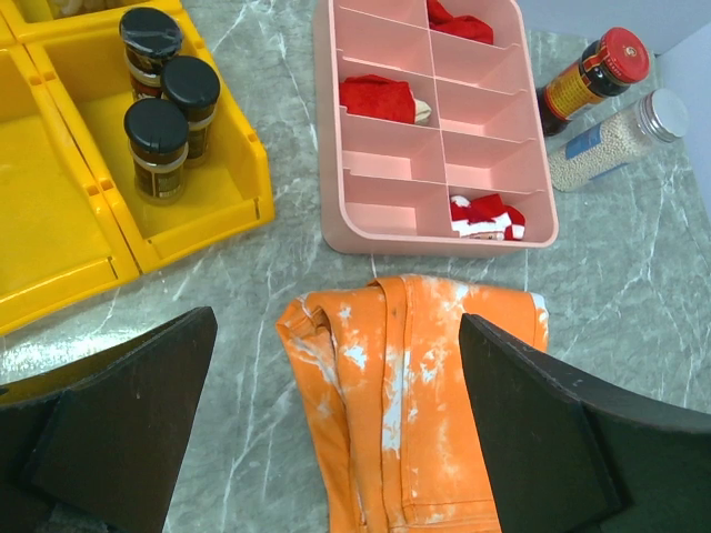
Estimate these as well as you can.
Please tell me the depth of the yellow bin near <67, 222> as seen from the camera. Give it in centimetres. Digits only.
35.3

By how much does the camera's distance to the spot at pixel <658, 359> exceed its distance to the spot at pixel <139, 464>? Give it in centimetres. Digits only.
47.2

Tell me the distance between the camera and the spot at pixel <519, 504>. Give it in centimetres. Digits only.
9.5

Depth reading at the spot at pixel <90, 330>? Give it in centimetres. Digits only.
34.5

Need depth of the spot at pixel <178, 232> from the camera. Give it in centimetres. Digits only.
34.2

